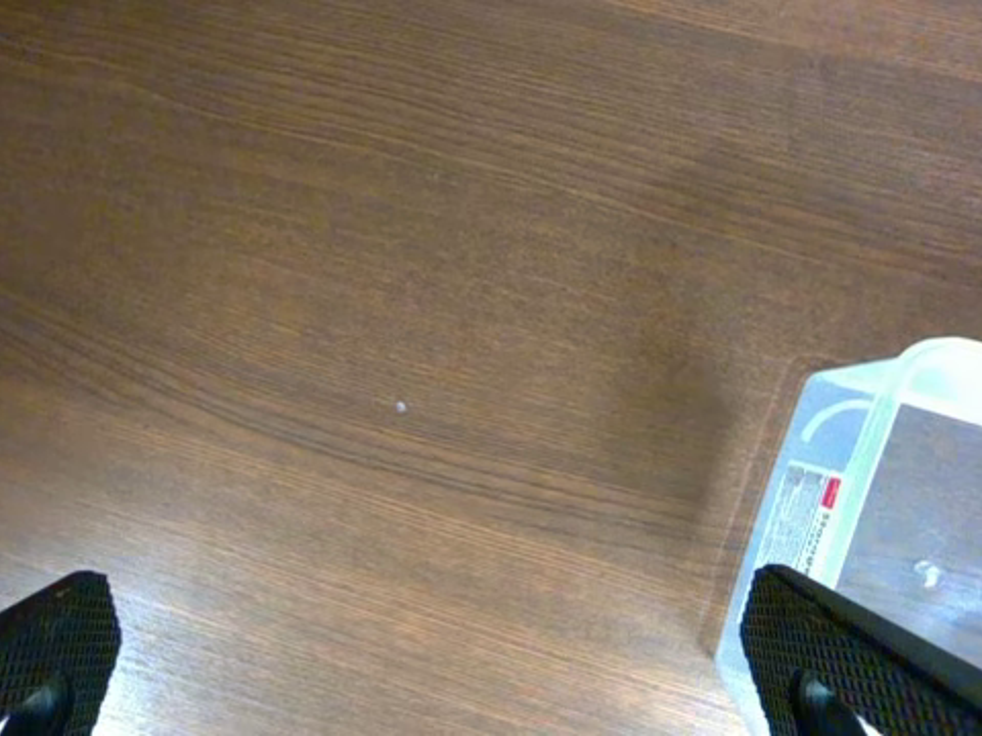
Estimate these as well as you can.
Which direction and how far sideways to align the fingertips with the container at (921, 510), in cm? Looks like 24.3 cm right.
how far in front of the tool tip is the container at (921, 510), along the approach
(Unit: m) The container at (921, 510) is 0.194 m ahead.
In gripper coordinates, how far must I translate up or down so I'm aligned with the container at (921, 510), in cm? It's 13.5 cm down in the gripper's frame.
